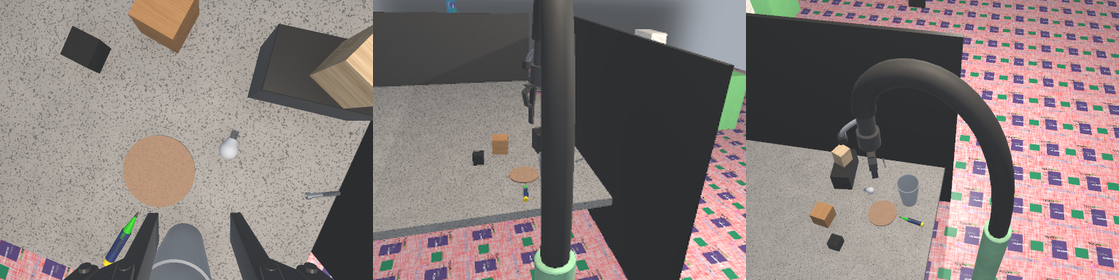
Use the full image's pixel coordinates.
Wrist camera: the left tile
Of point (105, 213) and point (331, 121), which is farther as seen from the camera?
point (105, 213)

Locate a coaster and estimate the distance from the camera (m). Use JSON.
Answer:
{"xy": [158, 171], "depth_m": 0.321}

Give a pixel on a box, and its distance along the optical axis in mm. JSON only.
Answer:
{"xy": [293, 70], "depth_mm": 232}

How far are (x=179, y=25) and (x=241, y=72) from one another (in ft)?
0.33

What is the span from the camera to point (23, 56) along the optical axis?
0.33 m

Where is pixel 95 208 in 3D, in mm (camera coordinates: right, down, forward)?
(-126, 94, 336)

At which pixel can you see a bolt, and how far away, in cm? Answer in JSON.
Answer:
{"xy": [321, 194], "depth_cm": 30.7}

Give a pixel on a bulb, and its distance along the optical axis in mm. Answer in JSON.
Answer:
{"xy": [230, 146], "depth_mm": 294}

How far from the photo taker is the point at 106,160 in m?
0.33

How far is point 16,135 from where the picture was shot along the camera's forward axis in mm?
335

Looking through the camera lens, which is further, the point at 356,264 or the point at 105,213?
the point at 356,264

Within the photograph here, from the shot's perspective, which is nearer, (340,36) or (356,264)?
(340,36)

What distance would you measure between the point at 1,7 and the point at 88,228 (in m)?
0.32

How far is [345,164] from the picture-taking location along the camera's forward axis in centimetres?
30.9

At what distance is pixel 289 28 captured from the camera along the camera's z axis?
0.23 m

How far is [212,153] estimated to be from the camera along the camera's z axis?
1.046ft

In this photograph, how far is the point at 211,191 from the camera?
323 millimetres

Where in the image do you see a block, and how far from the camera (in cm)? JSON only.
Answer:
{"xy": [349, 71], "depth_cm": 18.0}

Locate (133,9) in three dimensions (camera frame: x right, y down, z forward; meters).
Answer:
(-0.056, -0.138, 0.257)

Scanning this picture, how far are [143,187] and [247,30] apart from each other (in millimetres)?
241

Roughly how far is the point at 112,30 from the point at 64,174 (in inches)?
8.02

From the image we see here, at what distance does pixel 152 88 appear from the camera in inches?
12.49

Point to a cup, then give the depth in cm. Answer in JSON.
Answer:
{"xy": [183, 251], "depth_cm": 24.3}
